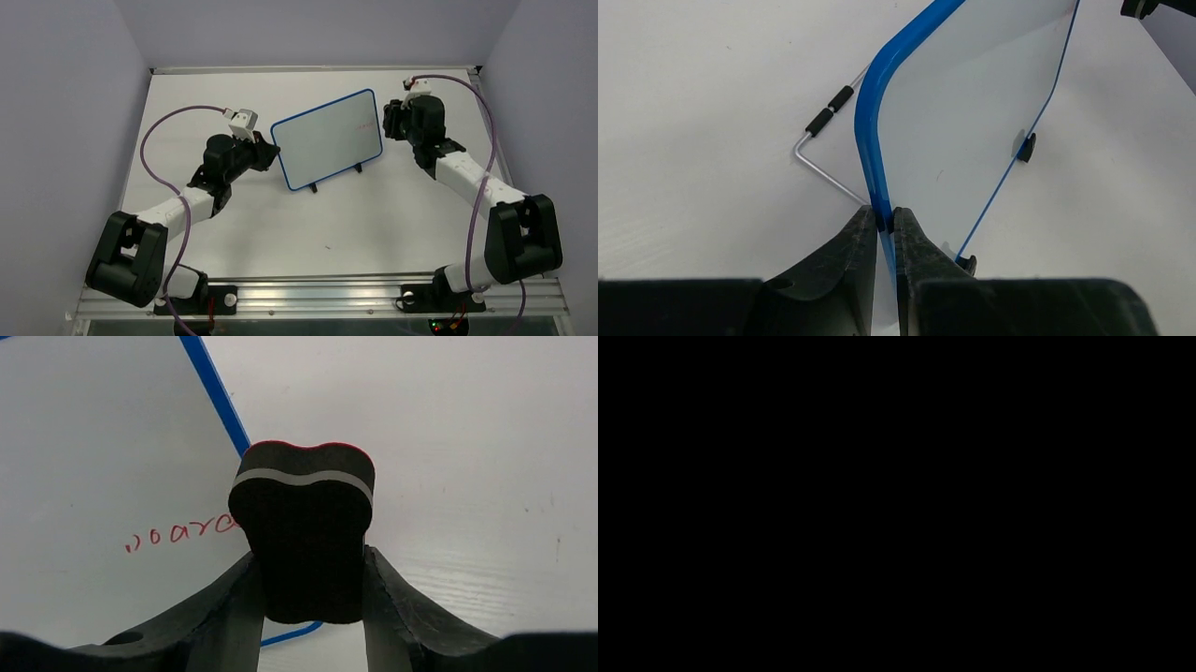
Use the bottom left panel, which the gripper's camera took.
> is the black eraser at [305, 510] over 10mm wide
yep
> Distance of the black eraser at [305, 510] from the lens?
117mm
